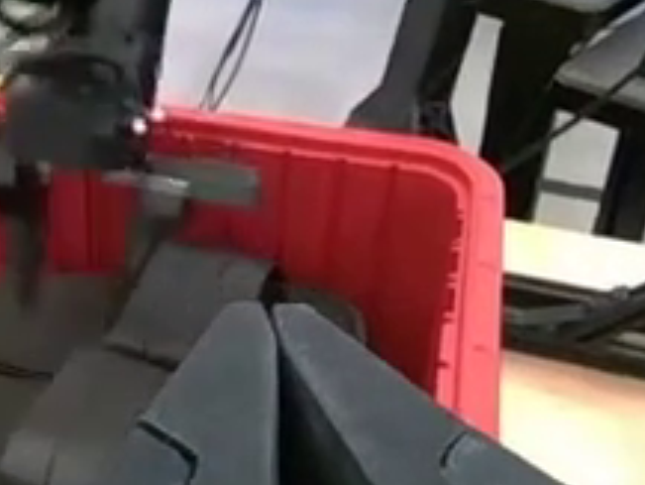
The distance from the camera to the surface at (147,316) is 54.4 centimeters.
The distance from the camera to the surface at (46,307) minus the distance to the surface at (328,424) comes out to 52.9 centimeters.
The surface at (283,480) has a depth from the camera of 9.4 centimeters.
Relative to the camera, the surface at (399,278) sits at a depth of 59.2 centimeters.
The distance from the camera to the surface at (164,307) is 55.1 centimeters.
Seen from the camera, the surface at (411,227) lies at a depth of 57.8 centimeters.
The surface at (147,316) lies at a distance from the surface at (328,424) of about 47.3 centimeters.
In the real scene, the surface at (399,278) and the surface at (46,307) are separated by 22.6 centimeters, point to point.
